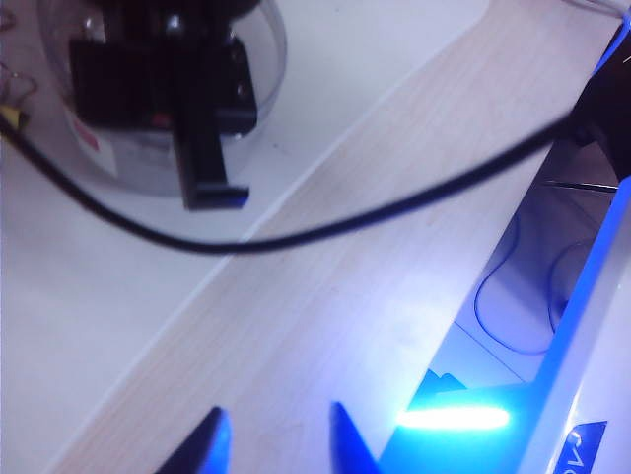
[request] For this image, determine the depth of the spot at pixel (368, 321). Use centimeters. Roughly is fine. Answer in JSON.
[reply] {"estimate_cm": 31}
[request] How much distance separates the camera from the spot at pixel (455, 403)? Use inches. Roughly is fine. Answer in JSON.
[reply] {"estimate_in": 27}
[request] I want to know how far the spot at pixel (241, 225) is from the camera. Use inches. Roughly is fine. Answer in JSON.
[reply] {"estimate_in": 9}
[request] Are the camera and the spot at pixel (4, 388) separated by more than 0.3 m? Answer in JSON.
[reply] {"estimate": false}
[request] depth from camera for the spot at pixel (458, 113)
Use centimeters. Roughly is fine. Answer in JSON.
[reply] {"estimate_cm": 40}
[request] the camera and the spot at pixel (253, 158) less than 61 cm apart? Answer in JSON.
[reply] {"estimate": true}
